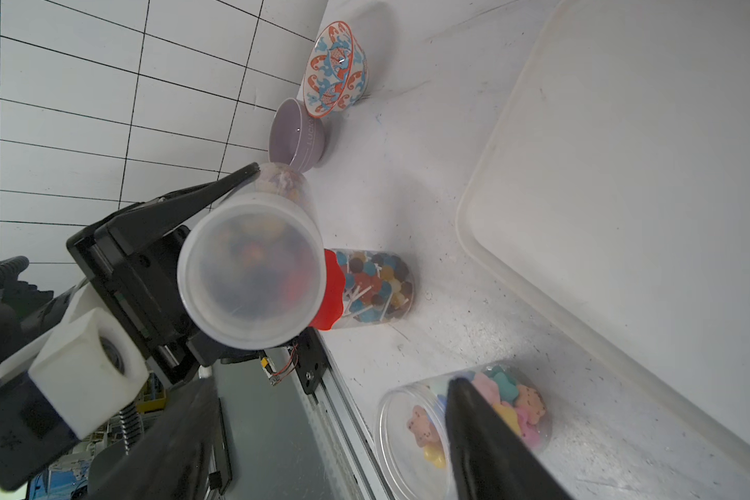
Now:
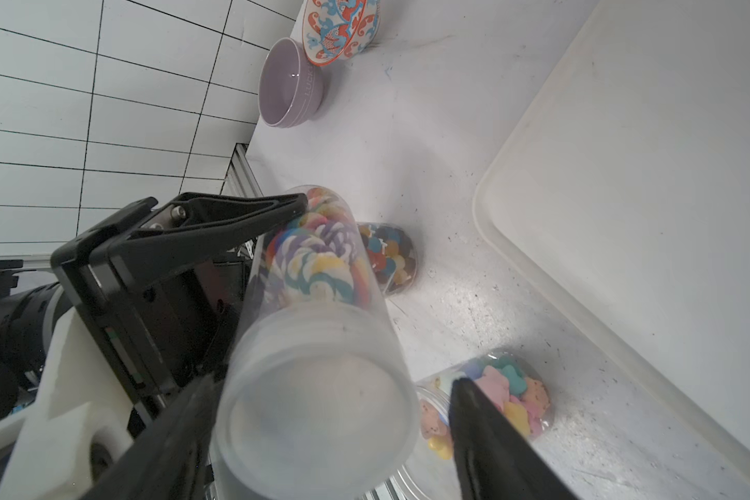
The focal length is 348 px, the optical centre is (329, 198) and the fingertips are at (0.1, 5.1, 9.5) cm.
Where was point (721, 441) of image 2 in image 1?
[706, 428]
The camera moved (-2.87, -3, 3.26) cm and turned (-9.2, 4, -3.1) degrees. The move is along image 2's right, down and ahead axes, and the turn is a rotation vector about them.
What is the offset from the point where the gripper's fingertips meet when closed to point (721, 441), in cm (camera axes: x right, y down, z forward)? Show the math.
Match in image 1: (706, 428)
Lens distortion: small
Corrected for the turn = (706, 428) rotated by (9.2, -4, 3.1) degrees = (619, 359)
Shift in x = 619 − 721 = -102 px
Pixels from centre = 619 − 329 = 290 px
Depth = (focal length × move right − pixels from centre × move ahead) / shift = (348 × (-2.87) − 290 × 3.26) / (-102) = (-998.76 − 945.4) / (-102) = -1944.16 / (-102) = 19.1 cm
Right of the camera ≈ 21.6 cm
Down from the camera ≈ 12.5 cm
From the fingertips = (right, down, depth) − fingertips = (21.6, 12.5, 19.1) − (0.1, 5.1, 9.5) = (21.5, 7.4, 9.6) cm
Would closing now pinch that exact spot? no
